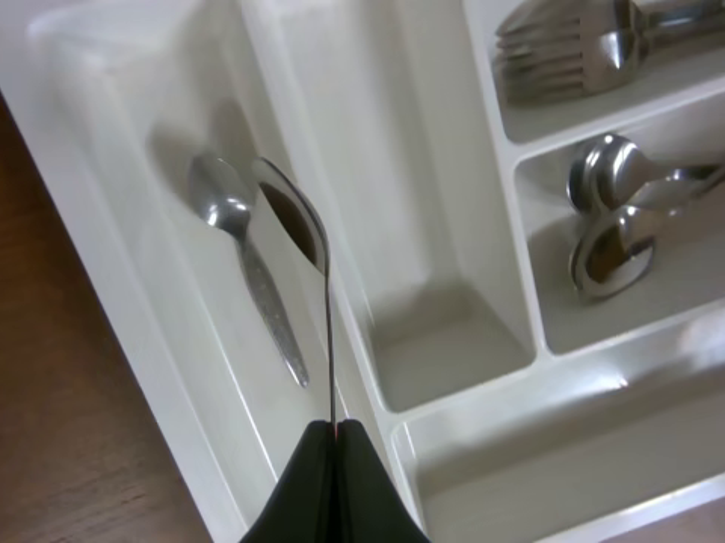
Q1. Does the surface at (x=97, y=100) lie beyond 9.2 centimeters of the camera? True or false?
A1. true

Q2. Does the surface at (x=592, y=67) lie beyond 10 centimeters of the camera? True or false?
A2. true

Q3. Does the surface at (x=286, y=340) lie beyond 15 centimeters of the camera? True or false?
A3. true

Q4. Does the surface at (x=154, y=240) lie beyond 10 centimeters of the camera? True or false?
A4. true

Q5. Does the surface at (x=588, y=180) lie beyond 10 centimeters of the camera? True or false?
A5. true

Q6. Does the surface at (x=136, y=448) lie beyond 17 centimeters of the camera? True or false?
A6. true

